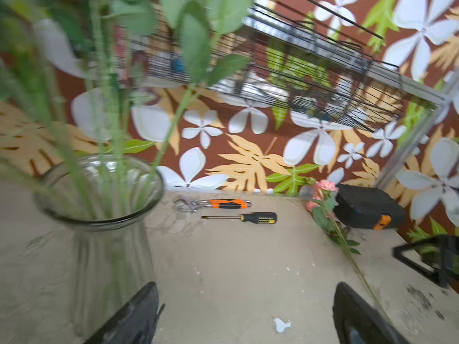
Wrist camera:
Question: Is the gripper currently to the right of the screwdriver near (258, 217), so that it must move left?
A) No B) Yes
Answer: A

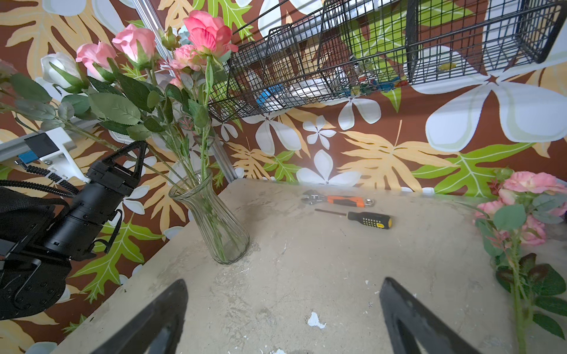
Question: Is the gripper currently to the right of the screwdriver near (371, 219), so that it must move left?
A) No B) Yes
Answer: A

